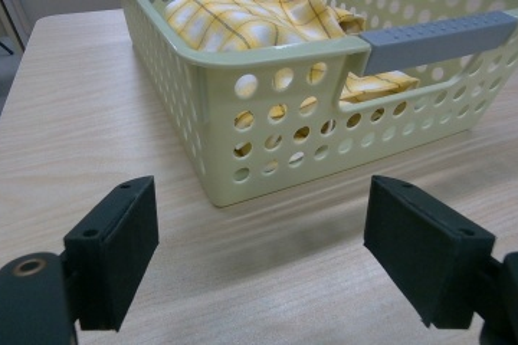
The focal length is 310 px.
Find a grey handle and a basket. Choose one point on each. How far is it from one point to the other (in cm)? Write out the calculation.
Grey handle: pixel (417, 45), depth ~ 11.9 cm
Basket: pixel (466, 39), depth ~ 12.8 cm
Difference in the image plane ~ 2.6 cm
Depth difference = 12.8 - 11.9 = 0.9 cm
Distance = sqrt(difference in the image plane**2 + depth difference**2) = sqrt(2.6**2 + 0.9**2) = 2.8 cm
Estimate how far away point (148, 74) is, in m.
0.271
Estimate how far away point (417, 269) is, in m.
0.077
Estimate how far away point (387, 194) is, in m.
0.089
